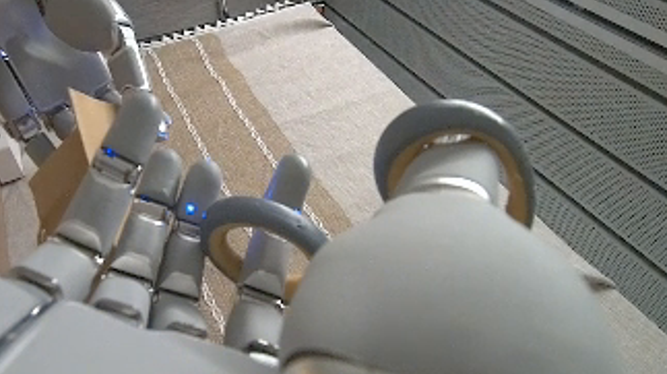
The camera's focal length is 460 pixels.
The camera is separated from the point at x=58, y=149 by 30 cm.
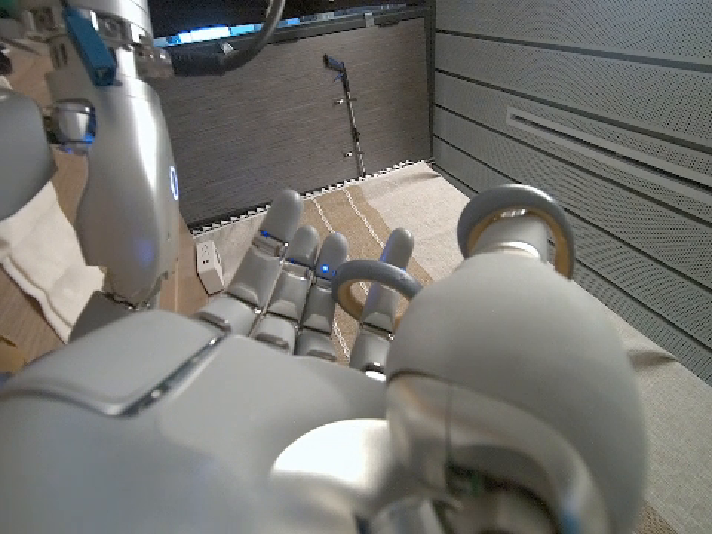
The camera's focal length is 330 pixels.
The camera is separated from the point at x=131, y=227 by 18 cm.
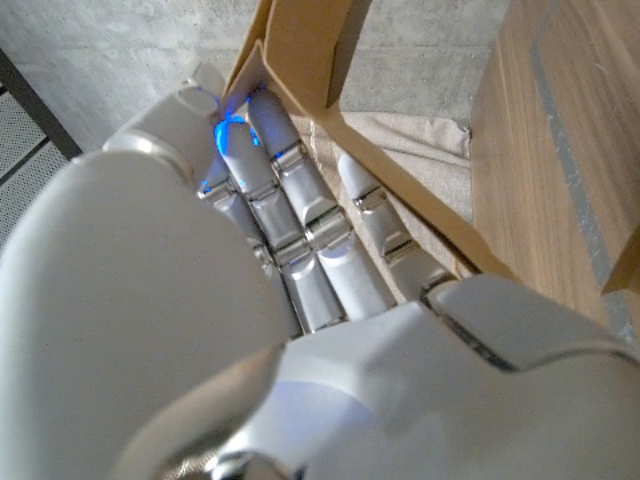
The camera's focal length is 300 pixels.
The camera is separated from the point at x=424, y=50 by 72 cm.
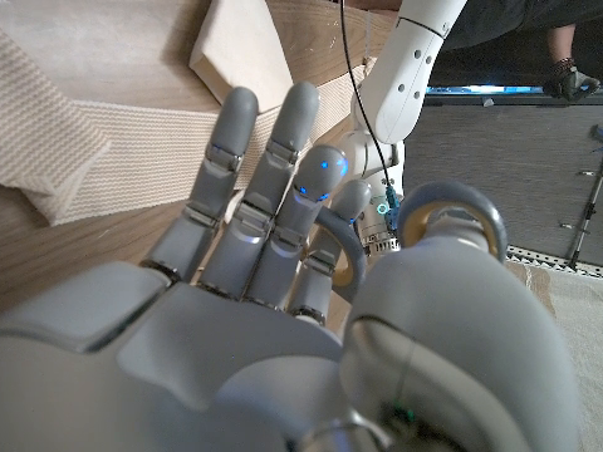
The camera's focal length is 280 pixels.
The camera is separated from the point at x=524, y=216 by 179 cm.
